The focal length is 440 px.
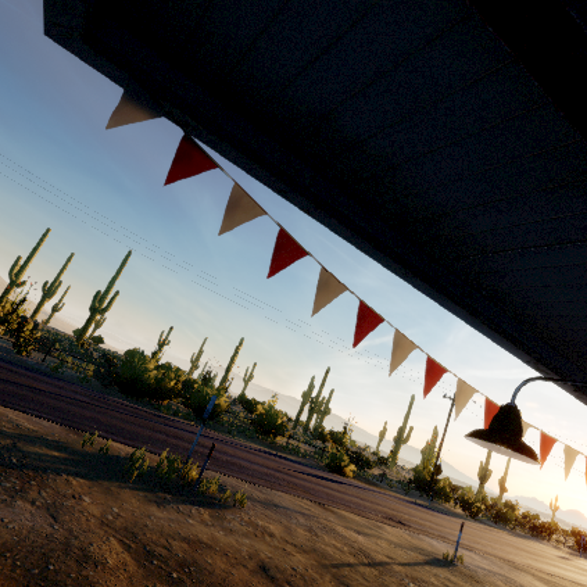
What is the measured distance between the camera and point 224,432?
915 inches

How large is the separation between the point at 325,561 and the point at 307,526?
73.8 inches

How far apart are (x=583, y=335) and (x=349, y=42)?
13.5ft

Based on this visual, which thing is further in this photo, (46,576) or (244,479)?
(244,479)

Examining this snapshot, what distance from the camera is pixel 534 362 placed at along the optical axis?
17.3ft

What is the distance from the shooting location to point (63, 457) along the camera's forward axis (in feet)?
27.3

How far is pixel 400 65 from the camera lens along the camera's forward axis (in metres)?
2.41

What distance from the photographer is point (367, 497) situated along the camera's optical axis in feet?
62.6

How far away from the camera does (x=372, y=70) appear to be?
2.52 meters

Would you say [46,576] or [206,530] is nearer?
[46,576]

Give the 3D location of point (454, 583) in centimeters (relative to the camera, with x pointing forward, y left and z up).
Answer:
(1070, -385, -680)

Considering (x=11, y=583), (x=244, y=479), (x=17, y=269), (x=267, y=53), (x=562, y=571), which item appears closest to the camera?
(x=267, y=53)

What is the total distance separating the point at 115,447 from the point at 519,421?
31.0 ft

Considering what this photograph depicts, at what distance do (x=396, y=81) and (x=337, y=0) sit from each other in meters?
0.56

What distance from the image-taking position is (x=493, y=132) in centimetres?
258

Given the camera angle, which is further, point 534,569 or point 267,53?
point 534,569

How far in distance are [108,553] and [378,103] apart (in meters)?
5.70

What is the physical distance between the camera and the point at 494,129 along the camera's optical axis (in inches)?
100

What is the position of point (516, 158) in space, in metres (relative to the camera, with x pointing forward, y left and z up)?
(2.70, -1.43, 0.86)

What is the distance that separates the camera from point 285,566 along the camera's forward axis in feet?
24.0

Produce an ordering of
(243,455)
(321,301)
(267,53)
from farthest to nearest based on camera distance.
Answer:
(243,455)
(321,301)
(267,53)

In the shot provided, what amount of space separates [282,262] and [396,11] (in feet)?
6.48

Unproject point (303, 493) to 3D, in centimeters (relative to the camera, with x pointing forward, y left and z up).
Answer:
(1379, -35, -597)
